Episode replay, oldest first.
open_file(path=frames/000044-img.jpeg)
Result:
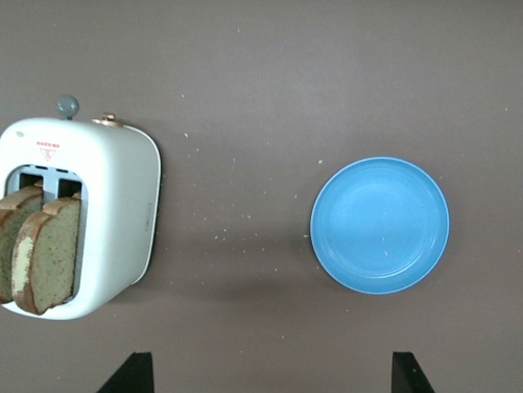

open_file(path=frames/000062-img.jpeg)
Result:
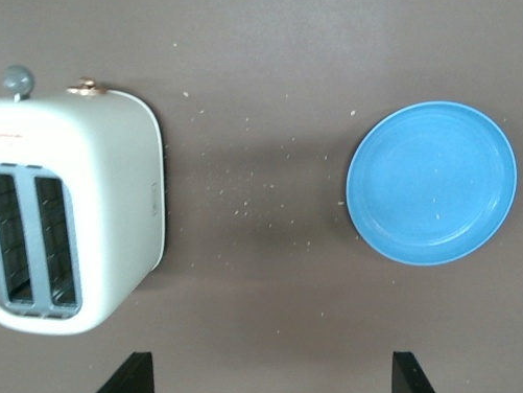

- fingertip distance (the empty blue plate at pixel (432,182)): 0.380m
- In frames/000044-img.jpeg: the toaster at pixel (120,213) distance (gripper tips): 0.359m
